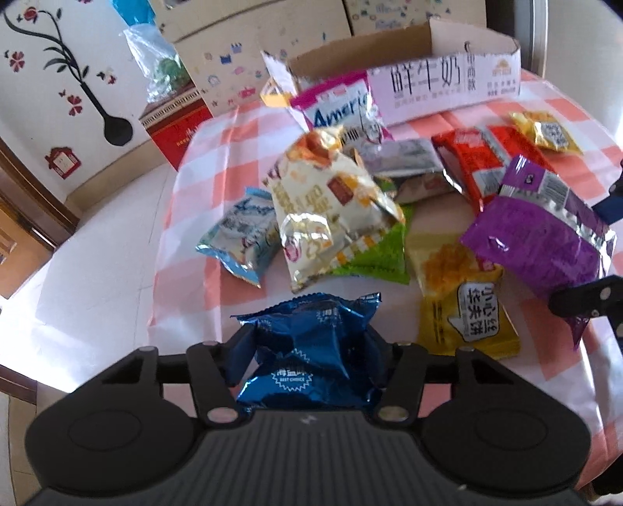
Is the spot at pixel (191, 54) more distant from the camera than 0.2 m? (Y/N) Y.
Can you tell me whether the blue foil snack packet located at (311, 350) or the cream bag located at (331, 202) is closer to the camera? The blue foil snack packet.
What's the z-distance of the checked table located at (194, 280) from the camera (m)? Around 0.229 m.
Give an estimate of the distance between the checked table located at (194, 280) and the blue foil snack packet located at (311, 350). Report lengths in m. Around 0.148 m.
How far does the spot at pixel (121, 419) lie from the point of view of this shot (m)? Around 0.050 m.
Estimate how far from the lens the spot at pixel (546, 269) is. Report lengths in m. Around 0.118 m.
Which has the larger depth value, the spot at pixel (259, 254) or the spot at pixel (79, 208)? The spot at pixel (79, 208).
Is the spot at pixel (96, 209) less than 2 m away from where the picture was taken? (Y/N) Y.
